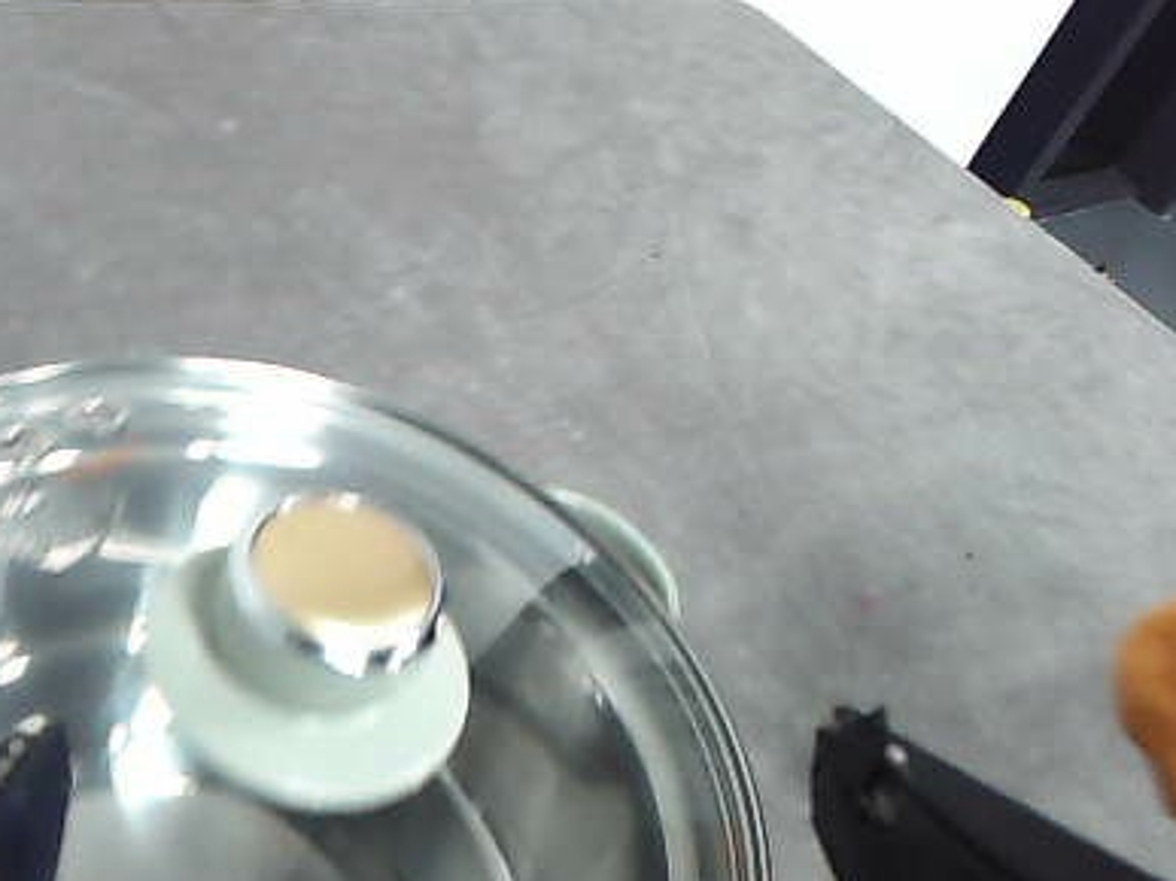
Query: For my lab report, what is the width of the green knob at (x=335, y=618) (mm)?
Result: Something like 57 millimeters.
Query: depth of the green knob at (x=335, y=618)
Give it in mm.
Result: 263 millimeters, roughly.
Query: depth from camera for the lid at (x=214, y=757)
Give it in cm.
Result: Approximately 26.7 centimeters.
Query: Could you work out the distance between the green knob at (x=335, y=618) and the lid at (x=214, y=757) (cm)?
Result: It's about 3.7 centimeters.
